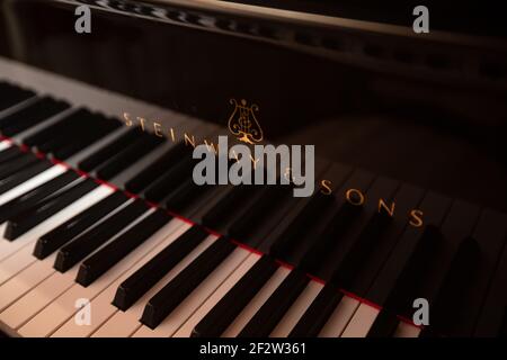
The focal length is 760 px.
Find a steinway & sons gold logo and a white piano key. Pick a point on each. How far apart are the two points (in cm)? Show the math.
Steinway & sons gold logo: at (258, 160), depth: about 53.6 cm
White piano key: at (91, 290), depth: about 57.0 cm
Offset across the image: about 15.8 cm
Depth offset = 57.0 - 53.6 = 3.4 cm
Distance = sqrt(offset across the image^2 + depth offset^2) = sqrt(15.8^2 + 3.4^2) = 16.2 cm
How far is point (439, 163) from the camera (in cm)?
45.3
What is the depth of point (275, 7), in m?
0.471
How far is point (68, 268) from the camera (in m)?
0.590
